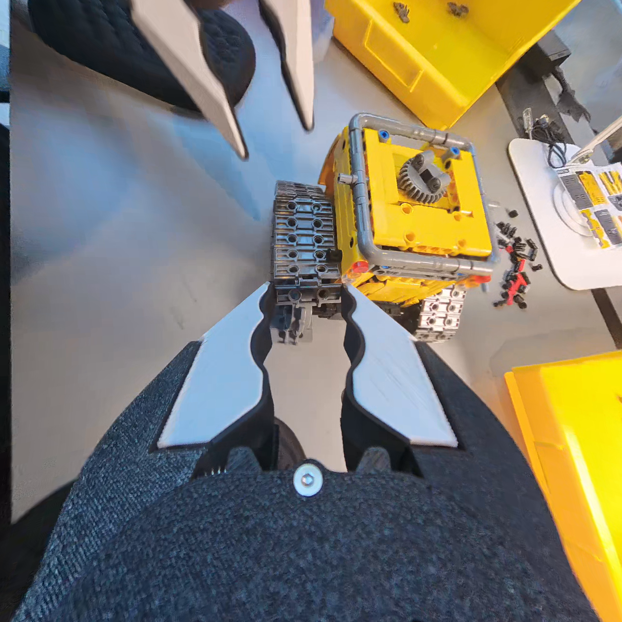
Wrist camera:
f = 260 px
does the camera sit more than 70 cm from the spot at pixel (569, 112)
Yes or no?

No

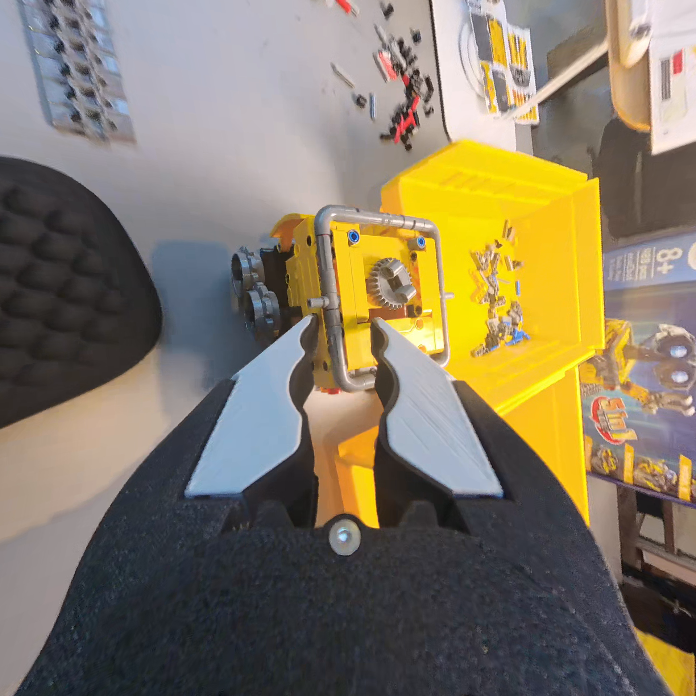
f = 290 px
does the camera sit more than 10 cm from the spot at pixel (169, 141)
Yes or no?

Yes

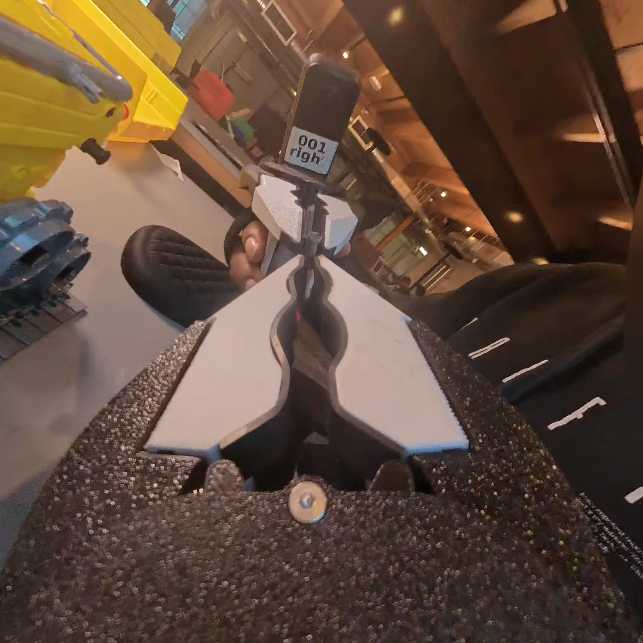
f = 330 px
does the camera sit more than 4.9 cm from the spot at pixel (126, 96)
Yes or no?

Yes

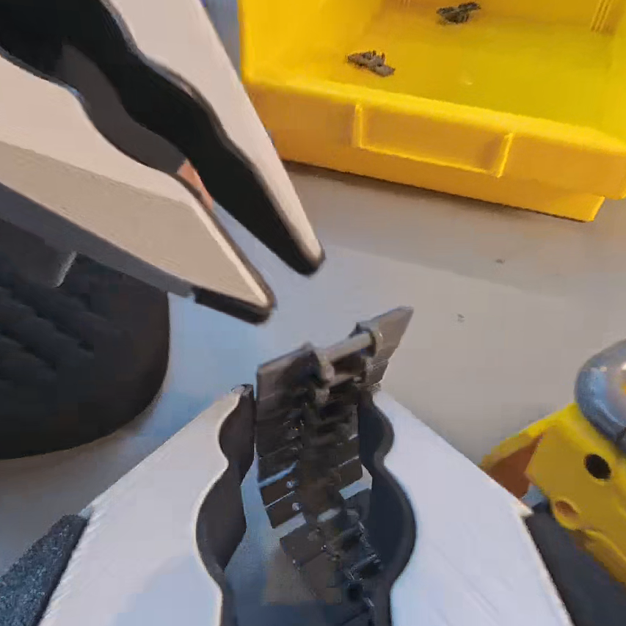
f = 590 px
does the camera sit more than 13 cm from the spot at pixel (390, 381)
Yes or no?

Yes

